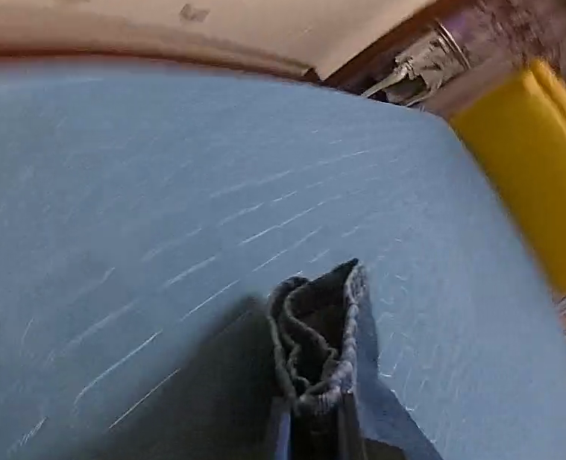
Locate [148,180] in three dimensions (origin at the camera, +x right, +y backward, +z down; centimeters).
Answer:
(-9.3, -30.9, -3.6)

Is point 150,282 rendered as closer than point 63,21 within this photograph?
Yes

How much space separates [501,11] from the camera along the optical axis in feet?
10.790

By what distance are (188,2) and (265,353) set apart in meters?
1.428

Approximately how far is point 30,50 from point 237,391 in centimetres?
129.6

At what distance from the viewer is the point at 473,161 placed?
1.562 meters

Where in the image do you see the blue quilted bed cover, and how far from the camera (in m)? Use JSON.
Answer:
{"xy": [58, 226], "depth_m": 0.236}

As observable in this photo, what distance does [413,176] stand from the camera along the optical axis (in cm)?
81.7

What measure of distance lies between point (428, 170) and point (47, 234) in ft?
2.747

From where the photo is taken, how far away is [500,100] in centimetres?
150.9

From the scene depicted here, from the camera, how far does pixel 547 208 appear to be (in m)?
1.500

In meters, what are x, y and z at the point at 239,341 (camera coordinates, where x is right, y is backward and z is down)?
(-0.029, -0.289, 0.071)

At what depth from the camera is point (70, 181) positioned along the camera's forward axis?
10.21 inches

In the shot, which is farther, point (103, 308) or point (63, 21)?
point (63, 21)

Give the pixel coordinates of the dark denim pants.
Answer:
(318,329)

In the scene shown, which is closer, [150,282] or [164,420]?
[164,420]

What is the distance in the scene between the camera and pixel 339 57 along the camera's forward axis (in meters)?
2.461

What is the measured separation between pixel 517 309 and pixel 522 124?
830mm

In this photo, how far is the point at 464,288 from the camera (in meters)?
0.708
